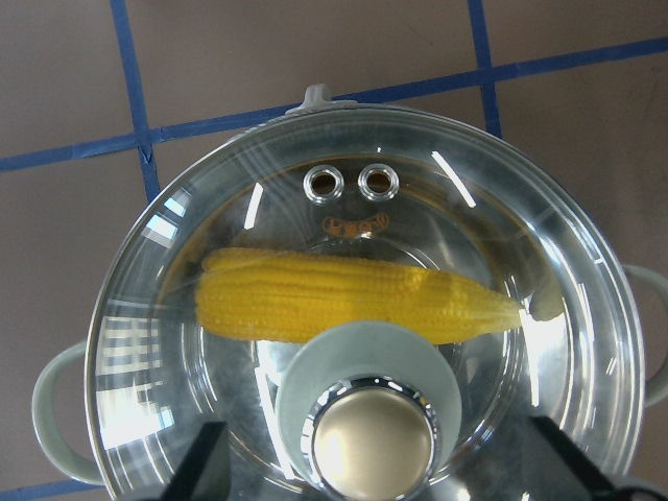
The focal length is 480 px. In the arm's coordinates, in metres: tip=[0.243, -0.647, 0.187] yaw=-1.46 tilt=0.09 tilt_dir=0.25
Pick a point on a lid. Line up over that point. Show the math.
Lid: pixel (381, 185)
Going straight down, the gripper lands at: (372, 428)
Offset right in the image ≈ 0.009 m
Offset up in the image ≈ 0.089 m
Image right, in the arm's axes = (cos(yaw), sin(yaw)) = (cos(-1.46), sin(-1.46)) = (0.111, -0.994)
Image up, in the arm's axes = (-sin(yaw), cos(yaw)) = (0.994, 0.111)
Move = offset right × image right + offset up × image up = 0.009 × (0.111, -0.994) + 0.089 × (0.994, 0.111) = (0.089, 0.001) m
Goal = tip + move = (0.243, -0.647) + (0.089, 0.001) = (0.332, -0.646) m
Length of the move = √(0.089² + 0.001²) = 0.089 m
Lined up before the move (within 0.02 m)? 0.089 ≥ 0.02, so no
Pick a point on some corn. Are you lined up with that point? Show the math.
Corn: pixel (256, 294)
Going straight down, the gripper lands at: (372, 428)
Offset right in the image ≈ -0.055 m
Offset up in the image ≈ 0.036 m
Image right, in the arm's axes = (cos(yaw), sin(yaw)) = (cos(-1.46), sin(-1.46)) = (0.111, -0.994)
Image up, in the arm's axes = (-sin(yaw), cos(yaw)) = (0.994, 0.111)
Move = offset right × image right + offset up × image up = -0.055 × (0.111, -0.994) + 0.036 × (0.994, 0.111) = (0.030, 0.059) m
Goal = tip + move = (0.243, -0.647) + (0.030, 0.059) = (0.273, -0.588) m
Length of the move = √(0.030² + 0.059²) = 0.066 m
Lined up (within 0.02 m)? 0.066 ≥ 0.02, so no
